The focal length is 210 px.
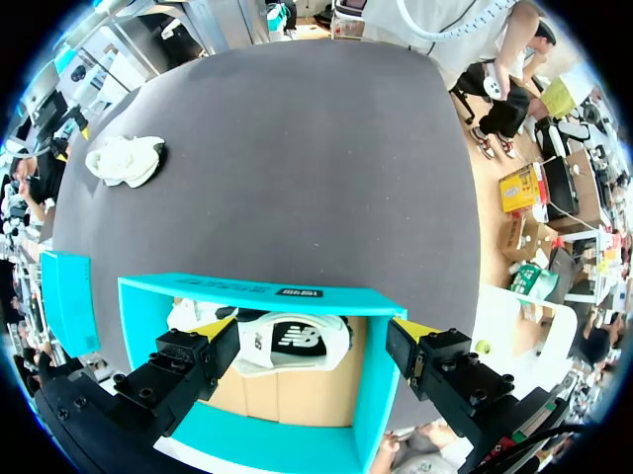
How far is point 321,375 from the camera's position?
30.7 cm

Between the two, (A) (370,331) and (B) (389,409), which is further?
(A) (370,331)

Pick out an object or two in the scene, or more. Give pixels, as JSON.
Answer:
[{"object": "teal panel", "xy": [70, 295]}, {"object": "table shoe", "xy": [125, 160]}]

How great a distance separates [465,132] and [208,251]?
1745 mm

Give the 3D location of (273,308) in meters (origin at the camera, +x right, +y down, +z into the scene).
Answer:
(-0.039, 0.063, 0.187)

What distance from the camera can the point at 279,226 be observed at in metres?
0.335

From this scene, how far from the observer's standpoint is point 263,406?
11.87 inches

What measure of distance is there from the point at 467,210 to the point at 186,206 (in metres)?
0.544

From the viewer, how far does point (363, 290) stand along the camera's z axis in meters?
0.298

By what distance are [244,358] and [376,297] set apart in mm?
183

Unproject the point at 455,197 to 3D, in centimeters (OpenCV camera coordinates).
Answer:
(27.0, -8.6, 32.9)

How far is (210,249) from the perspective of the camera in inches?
13.22

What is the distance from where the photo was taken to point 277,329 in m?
0.271

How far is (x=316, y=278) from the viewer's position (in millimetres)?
326

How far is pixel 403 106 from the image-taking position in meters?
0.349

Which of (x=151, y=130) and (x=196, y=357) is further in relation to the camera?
(x=151, y=130)

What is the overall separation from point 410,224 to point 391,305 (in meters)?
0.181

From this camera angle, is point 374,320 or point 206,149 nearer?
point 374,320
